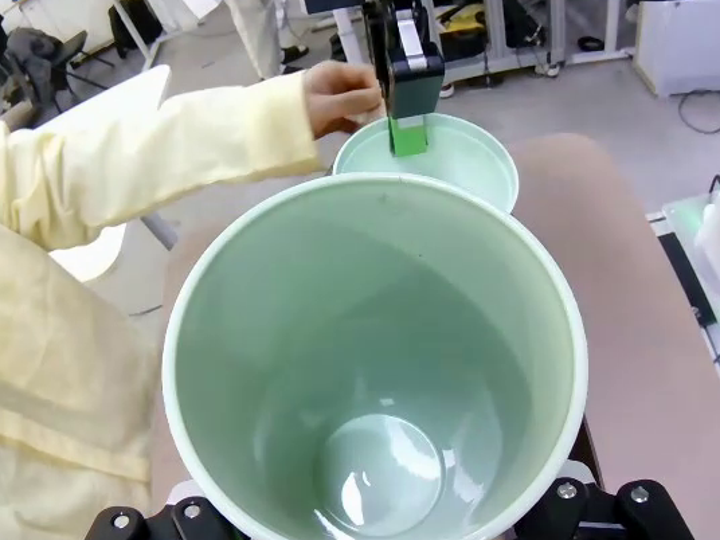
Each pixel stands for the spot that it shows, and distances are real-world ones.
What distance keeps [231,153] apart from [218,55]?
104.48 inches

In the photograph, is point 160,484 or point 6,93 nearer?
point 160,484

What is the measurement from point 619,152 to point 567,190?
141.4cm

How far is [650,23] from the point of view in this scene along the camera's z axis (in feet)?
5.289

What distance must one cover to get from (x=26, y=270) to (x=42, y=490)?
204 millimetres

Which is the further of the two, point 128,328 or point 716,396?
point 128,328

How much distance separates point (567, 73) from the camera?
1.980 m

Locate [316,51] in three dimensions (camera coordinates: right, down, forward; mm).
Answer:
(-226, -1147, 2384)

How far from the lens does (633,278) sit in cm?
46.3

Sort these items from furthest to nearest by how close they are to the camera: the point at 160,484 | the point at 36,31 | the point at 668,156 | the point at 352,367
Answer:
the point at 36,31 > the point at 668,156 > the point at 160,484 > the point at 352,367

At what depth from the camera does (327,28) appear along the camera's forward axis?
251.0 centimetres

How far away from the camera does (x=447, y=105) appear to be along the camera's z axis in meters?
2.002

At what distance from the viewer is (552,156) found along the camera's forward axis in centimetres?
57.5

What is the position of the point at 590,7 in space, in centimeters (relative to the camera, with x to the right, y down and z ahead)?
(126.4, -143.1, 218.9)

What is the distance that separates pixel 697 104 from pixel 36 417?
240.8 centimetres

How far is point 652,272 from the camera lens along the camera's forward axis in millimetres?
460

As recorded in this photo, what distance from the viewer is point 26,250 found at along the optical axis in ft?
1.280

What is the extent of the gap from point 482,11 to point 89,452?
2.106 metres

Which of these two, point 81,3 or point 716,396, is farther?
point 81,3

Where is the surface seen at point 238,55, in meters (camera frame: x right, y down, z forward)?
(-0.705, -1.250, 2.598)

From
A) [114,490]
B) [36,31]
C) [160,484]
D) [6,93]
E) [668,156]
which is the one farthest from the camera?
[6,93]

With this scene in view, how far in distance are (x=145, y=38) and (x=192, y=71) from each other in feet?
2.441

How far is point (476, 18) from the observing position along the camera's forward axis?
185.7cm
